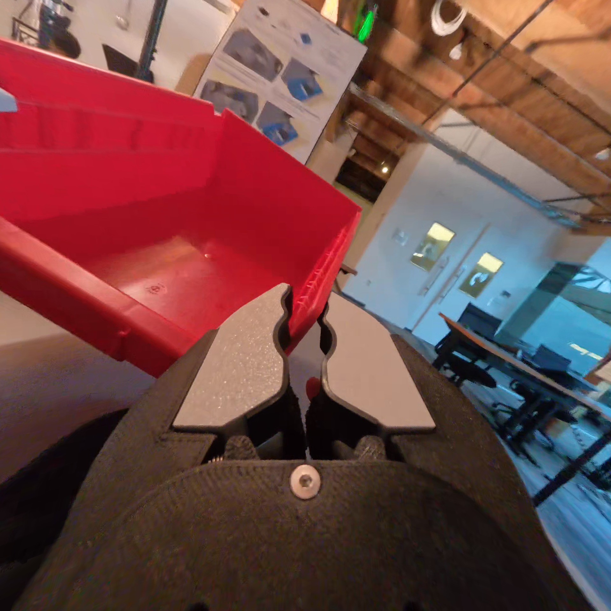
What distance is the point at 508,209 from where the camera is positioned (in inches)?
173.09

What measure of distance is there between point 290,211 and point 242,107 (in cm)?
40.7

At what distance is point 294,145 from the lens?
1.922ft

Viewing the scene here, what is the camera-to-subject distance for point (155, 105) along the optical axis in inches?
8.62

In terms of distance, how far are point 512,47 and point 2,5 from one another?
20.206 ft

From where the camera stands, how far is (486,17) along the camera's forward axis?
225.0 cm

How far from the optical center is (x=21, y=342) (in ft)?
0.58

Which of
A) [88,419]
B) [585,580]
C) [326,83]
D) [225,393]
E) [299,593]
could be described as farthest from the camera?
[585,580]

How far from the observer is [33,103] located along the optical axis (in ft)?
0.49

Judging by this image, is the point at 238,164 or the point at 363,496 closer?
the point at 363,496

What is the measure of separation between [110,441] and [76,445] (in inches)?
4.28

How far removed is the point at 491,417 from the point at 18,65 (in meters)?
3.88

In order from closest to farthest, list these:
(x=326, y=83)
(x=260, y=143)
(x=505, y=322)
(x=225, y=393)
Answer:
(x=225, y=393), (x=260, y=143), (x=326, y=83), (x=505, y=322)

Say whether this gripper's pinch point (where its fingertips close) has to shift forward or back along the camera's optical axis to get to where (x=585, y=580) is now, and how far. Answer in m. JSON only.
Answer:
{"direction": "forward", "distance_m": 1.209}

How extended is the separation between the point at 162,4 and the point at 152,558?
2.02m

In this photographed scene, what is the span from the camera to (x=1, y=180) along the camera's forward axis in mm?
152

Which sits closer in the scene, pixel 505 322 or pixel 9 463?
pixel 9 463

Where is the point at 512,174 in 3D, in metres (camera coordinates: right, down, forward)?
(3.374, -2.132, 4.184)

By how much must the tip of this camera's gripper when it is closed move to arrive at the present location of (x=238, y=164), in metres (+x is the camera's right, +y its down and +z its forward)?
(-0.086, -0.171, 0.182)

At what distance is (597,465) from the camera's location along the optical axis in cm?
289.8

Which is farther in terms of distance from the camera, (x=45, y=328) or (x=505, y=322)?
(x=505, y=322)

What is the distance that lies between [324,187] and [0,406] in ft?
1.10

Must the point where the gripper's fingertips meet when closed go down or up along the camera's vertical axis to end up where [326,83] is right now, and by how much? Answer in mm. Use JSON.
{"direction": "up", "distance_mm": 503}

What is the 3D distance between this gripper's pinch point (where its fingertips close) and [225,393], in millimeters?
83

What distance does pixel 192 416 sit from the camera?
0.07 meters

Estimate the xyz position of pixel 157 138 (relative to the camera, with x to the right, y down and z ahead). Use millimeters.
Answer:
(-137, -154, 237)

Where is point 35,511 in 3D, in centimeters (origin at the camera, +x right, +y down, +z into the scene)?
(-11.0, 8.4, 10.4)
